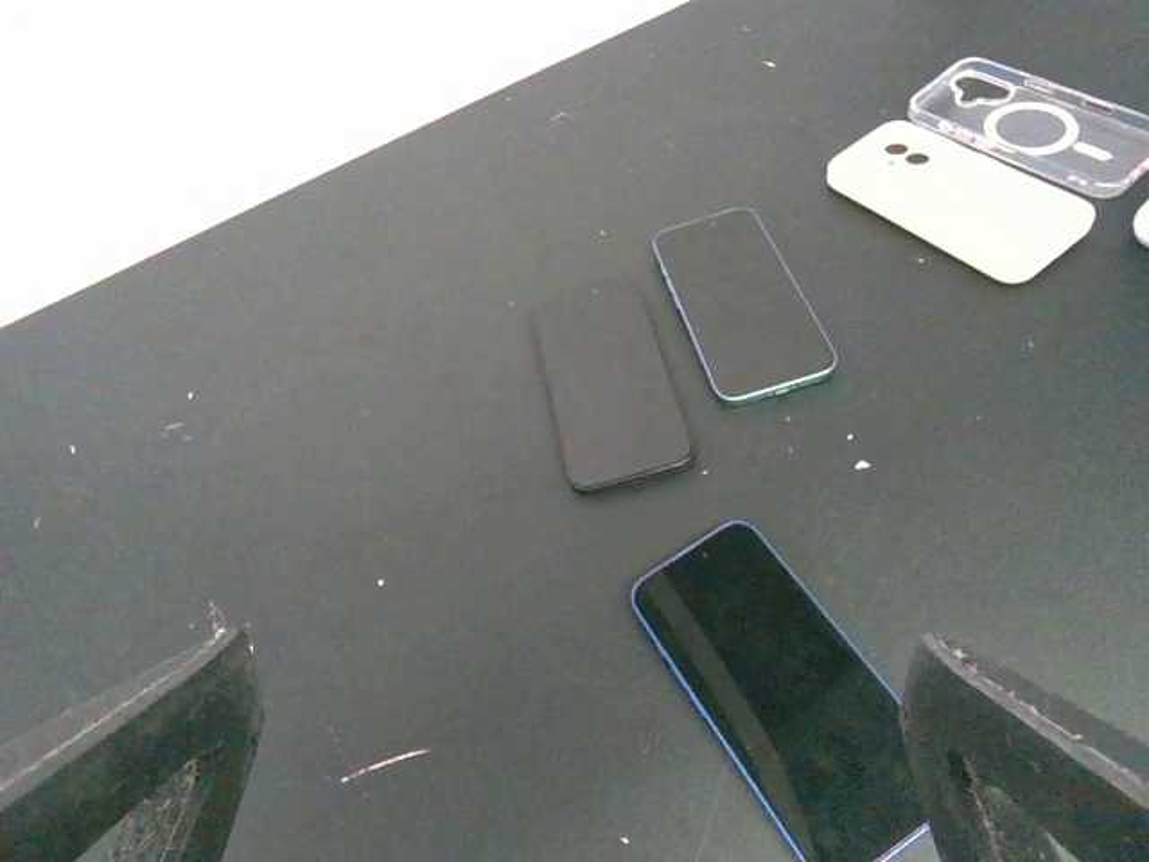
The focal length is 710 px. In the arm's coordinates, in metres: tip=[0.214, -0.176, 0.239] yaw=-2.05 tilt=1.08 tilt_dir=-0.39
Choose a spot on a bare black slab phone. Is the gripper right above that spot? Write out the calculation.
Bare black slab phone: at (616, 412)
Spot straight below the gripper: (669, 852)
Offset right in the picture ≈ -0.016 m
Offset up in the picture ≈ 0.216 m
Picture right, in the arm's axes = (cos(yaw), sin(yaw)) = (cos(-2.05), sin(-2.05)) = (-0.461, -0.887)
Picture up, in the arm's axes = (-sin(yaw), cos(yaw)) = (0.887, -0.461)
Move = offset right × picture right + offset up × picture up = -0.016 × (-0.461, -0.887) + 0.216 × (0.887, -0.461) = (0.199, -0.085) m
Target = tip + move = (0.214, -0.176) + (0.199, -0.085) = (0.413, -0.261) m
Length of the move = √(0.199² + (-0.085)²) = 0.216 m
Lined up (within 0.02 m)? 0.216 ≥ 0.02, so no
